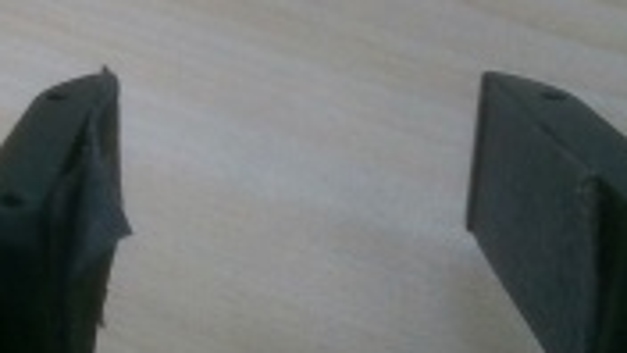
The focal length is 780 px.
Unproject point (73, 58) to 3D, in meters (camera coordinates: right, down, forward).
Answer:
(-0.053, -0.025, 0.163)

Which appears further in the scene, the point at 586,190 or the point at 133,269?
the point at 133,269

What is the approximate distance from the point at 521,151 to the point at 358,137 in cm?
5.7

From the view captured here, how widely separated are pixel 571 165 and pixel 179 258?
0.268 feet

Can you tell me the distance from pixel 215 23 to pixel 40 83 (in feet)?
0.132

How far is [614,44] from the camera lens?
14.7 centimetres

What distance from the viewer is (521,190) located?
9.4 cm

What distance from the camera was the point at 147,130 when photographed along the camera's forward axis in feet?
0.506

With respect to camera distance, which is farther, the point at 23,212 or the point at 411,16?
the point at 411,16

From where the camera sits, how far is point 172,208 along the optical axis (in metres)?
0.148

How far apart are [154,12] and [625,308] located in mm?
117

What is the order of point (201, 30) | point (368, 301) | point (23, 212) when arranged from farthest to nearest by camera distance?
point (201, 30) > point (368, 301) > point (23, 212)

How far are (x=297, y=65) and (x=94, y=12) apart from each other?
0.162ft

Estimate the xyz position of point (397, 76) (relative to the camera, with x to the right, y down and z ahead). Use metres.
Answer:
(0.016, -0.019, 0.151)

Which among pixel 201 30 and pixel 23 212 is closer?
pixel 23 212

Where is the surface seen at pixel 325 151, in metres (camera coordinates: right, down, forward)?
(0.002, -0.005, 0.147)

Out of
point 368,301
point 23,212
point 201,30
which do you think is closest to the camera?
point 23,212

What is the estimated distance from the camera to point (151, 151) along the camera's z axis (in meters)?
0.152

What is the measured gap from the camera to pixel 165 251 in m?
0.145

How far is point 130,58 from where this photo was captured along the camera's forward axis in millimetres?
161

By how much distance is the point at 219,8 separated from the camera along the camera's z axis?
16.2 centimetres

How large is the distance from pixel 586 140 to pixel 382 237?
5.9cm

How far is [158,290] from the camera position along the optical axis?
0.468ft
